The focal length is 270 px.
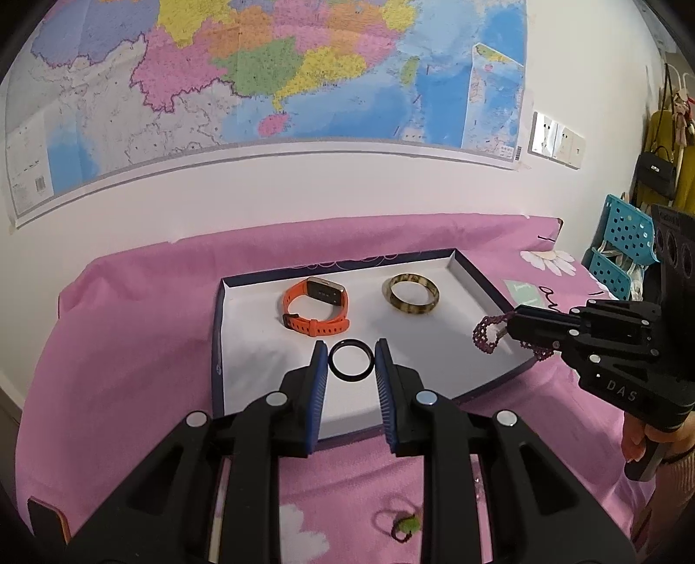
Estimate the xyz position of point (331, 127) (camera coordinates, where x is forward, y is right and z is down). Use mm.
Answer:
(297, -23, -191)

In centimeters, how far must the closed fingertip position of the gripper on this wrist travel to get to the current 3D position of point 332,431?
9.7

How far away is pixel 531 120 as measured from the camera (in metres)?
0.353

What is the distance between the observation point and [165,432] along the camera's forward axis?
154mm

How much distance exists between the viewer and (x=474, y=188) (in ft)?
1.358

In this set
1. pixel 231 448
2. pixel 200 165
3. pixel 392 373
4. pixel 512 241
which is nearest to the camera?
pixel 231 448

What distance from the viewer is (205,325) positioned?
0.834ft

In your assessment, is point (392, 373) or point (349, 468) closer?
point (392, 373)

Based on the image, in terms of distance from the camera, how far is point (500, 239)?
46.3cm

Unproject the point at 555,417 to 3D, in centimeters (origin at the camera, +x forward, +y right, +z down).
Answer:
(17.8, 20.3, 13.5)

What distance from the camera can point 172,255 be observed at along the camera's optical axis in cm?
30.2

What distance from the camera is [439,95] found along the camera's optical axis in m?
0.299

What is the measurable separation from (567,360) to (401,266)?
23.6cm

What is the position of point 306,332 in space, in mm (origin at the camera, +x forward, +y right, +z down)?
(252, -41, 50)

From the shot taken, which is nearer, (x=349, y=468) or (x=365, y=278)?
(x=349, y=468)

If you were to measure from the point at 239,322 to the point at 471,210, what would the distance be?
0.419 meters

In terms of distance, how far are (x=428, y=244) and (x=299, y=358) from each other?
28.4 cm

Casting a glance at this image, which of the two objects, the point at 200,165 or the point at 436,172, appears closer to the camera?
the point at 200,165

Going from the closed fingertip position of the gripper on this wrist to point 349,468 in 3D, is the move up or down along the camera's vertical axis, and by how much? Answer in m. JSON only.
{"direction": "down", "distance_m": 0.101}

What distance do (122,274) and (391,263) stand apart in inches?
14.95

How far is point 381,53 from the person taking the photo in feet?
0.804

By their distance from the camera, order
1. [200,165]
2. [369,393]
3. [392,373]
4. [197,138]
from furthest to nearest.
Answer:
[200,165] → [197,138] → [369,393] → [392,373]

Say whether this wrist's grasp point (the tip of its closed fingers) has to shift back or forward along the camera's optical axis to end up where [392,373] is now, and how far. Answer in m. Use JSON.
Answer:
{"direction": "back", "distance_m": 0.036}

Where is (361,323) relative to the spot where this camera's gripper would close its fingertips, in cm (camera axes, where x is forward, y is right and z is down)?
(14.1, 1.3, 1.0)

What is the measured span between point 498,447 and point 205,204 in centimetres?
36.9

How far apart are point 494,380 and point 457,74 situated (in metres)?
0.399

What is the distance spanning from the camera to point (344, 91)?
0.888 ft
